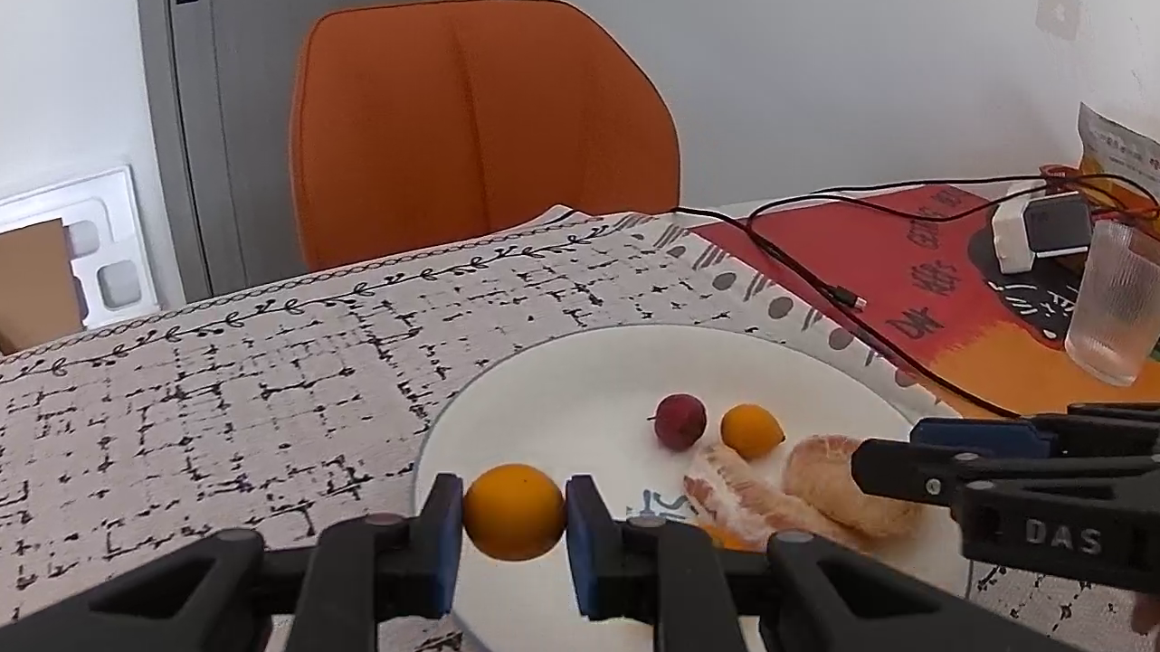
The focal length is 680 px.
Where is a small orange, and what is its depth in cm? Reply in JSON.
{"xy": [512, 505], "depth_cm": 13.9}
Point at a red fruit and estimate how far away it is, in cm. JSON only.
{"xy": [678, 415], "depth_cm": 28.1}
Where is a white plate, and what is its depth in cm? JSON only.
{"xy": [567, 407], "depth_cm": 29.1}
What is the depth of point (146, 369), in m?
0.341
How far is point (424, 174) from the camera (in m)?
0.696
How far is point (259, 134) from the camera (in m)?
1.473
